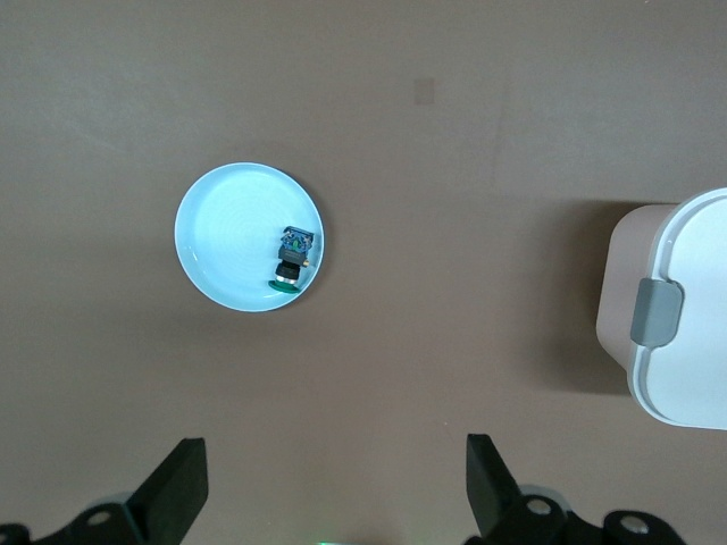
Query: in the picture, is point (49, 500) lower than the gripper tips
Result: Yes
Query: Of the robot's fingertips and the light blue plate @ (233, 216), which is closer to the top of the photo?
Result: The light blue plate @ (233, 216)
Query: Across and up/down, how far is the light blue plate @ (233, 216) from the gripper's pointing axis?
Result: Left 15.7 centimetres / up 10.4 centimetres
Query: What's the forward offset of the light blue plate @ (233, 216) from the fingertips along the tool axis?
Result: 39.3 centimetres
